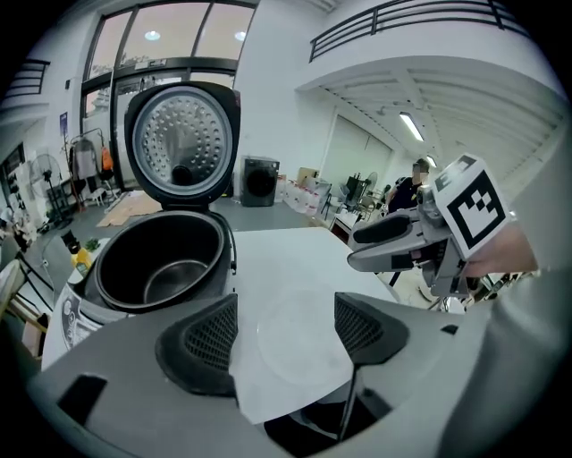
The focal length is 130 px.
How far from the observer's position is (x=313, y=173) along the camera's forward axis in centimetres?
330.8

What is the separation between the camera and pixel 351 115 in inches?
108.98

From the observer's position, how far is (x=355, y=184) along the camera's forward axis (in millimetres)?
3594

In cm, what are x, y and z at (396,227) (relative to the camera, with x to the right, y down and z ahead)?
(16.3, -0.2, 17.1)

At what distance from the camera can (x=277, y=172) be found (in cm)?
221.8

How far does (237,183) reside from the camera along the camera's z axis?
260.6 cm

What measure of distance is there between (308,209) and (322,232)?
84.44 inches

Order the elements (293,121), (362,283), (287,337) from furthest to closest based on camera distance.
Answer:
1. (293,121)
2. (362,283)
3. (287,337)

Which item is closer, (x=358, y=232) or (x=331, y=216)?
(x=358, y=232)

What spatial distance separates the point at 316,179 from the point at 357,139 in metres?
1.99

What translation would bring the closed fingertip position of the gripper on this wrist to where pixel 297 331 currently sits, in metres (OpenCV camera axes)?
(0.016, 0.195, 0.171)

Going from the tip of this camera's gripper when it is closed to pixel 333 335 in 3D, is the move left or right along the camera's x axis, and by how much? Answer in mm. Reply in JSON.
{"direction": "right", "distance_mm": 111}

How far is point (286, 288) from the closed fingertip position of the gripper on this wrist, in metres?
0.30

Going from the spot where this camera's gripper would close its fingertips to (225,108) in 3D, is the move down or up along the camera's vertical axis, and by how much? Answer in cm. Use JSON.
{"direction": "up", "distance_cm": 27.2}

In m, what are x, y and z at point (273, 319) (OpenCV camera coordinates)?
(-0.033, 0.226, 0.297)

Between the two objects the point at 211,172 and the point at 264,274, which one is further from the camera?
the point at 264,274

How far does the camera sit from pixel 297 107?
2.27m

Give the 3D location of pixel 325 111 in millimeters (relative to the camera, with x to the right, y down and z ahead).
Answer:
(896, -2749, 2504)

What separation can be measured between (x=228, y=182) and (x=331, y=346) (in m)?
0.45

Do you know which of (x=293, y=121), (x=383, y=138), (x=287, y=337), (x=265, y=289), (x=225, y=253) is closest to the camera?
(x=225, y=253)

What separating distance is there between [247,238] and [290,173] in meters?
2.90

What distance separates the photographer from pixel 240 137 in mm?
2247

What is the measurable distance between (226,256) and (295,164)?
10.580ft

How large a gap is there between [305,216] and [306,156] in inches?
60.65

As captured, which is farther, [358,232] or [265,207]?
[265,207]

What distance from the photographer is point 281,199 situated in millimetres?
2853

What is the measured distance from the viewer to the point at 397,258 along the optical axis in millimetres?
122
